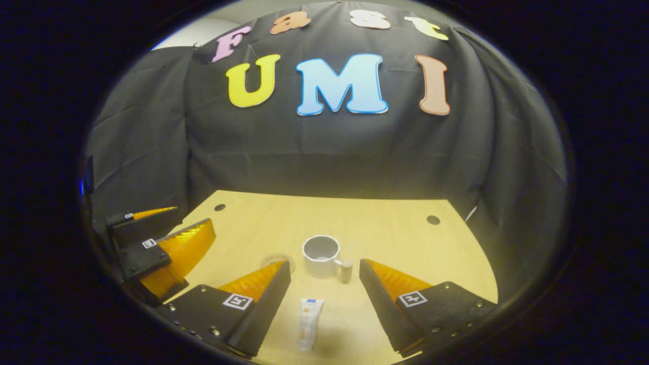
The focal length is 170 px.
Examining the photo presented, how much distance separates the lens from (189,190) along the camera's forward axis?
28.78 inches

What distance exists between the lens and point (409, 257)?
333 mm

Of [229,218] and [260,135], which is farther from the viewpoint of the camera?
[260,135]

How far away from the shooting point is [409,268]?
0.301 meters

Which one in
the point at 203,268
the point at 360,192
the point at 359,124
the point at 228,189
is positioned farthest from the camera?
the point at 228,189

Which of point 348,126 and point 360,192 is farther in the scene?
point 360,192

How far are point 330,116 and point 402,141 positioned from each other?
306 mm

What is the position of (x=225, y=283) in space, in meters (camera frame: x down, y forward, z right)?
(0.255, 0.262, -0.231)

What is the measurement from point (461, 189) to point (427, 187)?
20.5 cm

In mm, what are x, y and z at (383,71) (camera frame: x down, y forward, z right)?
(-537, 476, 239)

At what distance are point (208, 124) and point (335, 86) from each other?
74.7cm

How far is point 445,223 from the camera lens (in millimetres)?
423

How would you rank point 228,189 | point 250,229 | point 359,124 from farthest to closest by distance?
point 228,189, point 359,124, point 250,229

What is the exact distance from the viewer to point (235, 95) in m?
0.644

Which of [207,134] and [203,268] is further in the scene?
[207,134]

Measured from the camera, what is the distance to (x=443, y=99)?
1.495ft

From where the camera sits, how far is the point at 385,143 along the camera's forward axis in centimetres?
58.1

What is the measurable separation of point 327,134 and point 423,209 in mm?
494

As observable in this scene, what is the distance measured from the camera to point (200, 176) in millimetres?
818

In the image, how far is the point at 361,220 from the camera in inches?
19.44

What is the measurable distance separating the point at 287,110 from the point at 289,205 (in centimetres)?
45.9

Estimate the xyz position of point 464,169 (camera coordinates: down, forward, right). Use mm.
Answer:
(-89, 547, 642)

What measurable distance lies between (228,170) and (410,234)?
3.004 feet
